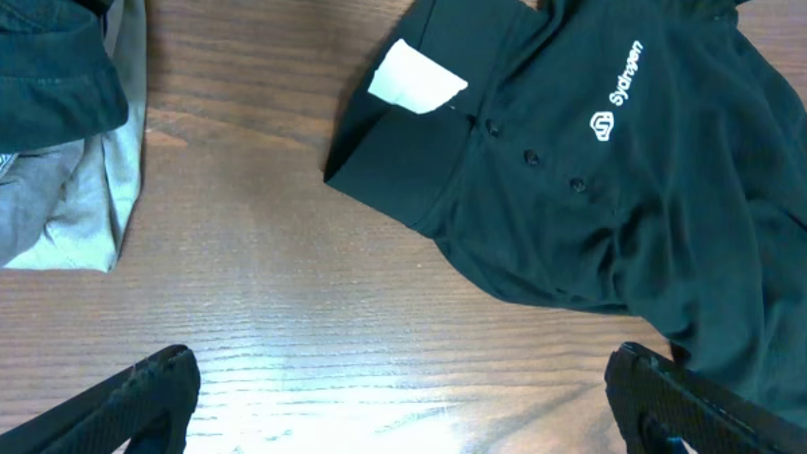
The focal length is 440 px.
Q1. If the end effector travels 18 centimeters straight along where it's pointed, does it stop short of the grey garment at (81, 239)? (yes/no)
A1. No.

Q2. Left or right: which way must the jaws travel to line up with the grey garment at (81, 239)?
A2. Left.

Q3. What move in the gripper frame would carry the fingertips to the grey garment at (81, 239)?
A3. 17.4 centimeters to the left / 4.3 centimeters down / 13.1 centimeters forward.

